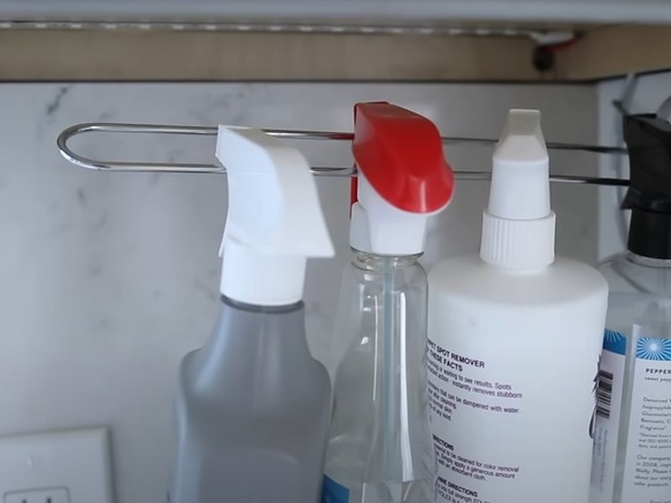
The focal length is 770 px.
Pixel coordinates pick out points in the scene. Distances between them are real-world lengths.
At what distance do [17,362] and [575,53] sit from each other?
1.34 feet

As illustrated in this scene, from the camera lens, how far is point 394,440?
363 mm

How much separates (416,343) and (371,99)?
0.19 m

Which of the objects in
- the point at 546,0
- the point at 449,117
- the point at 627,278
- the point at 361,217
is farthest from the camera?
the point at 449,117

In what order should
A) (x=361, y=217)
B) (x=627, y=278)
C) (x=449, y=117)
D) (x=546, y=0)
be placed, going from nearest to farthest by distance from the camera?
(x=546, y=0), (x=361, y=217), (x=627, y=278), (x=449, y=117)

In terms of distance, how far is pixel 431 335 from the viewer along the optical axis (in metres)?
0.38

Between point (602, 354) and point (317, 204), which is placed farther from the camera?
point (602, 354)

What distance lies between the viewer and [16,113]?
0.45 meters

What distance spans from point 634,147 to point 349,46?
0.19m

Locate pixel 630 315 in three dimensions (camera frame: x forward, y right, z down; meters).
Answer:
(0.41, 0.16, 0.03)

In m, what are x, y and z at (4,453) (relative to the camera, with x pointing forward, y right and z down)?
(0.47, -0.20, 0.12)

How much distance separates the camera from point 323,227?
288 millimetres

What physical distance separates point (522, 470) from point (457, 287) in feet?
0.30

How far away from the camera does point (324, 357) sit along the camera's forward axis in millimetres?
517

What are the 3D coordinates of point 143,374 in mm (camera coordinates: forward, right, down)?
(491, -122, 79)

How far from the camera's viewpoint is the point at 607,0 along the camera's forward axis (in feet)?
0.92

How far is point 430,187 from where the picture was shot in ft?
0.98

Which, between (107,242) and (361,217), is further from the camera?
(107,242)

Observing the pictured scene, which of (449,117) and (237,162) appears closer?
(237,162)

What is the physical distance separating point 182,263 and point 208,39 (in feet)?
0.46

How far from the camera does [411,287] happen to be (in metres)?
0.37

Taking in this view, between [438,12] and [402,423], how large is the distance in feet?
0.62

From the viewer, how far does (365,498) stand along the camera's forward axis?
358 mm
